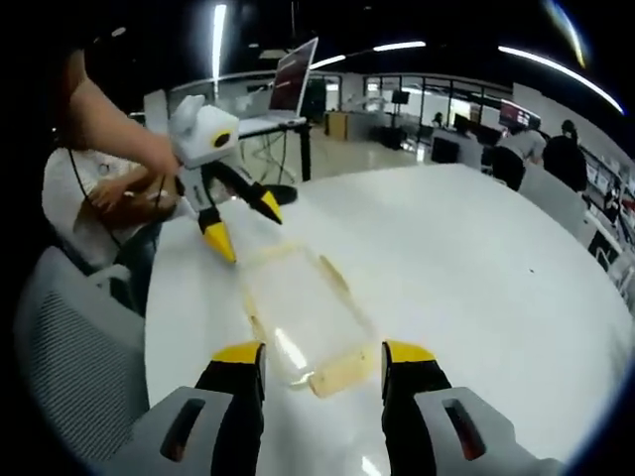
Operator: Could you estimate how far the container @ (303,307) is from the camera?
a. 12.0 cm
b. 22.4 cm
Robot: b.
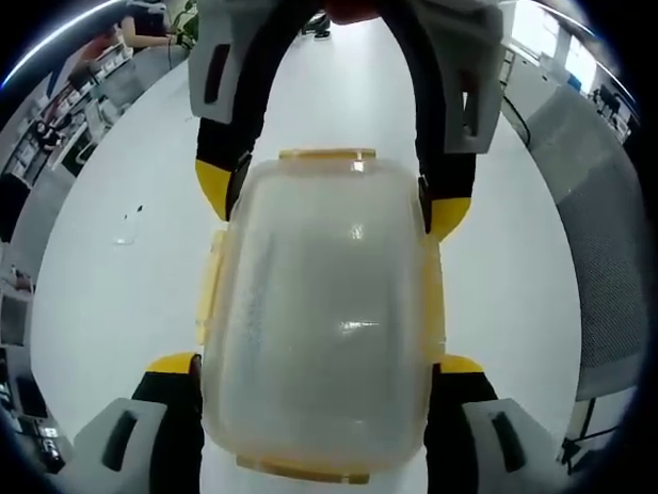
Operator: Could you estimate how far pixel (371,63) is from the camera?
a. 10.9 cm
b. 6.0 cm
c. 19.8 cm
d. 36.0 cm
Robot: d.
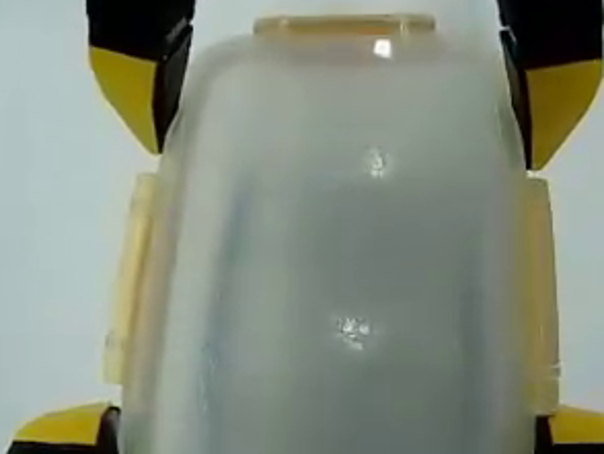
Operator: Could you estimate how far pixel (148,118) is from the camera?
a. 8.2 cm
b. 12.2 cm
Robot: b.
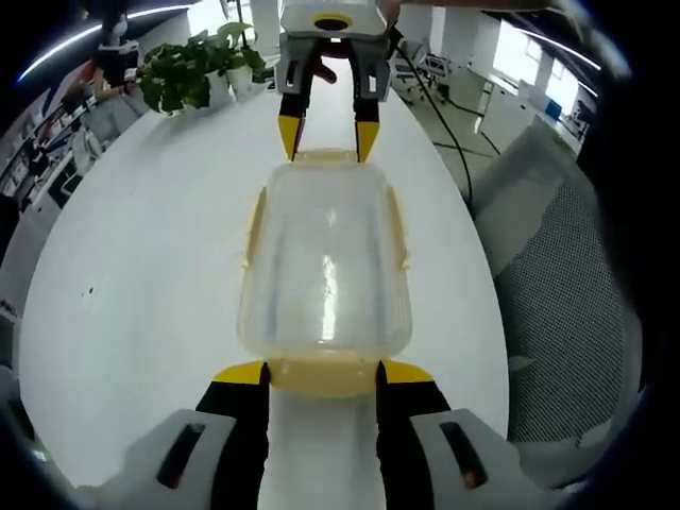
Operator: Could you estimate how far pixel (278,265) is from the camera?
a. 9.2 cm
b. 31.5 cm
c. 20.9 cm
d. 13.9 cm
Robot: c.
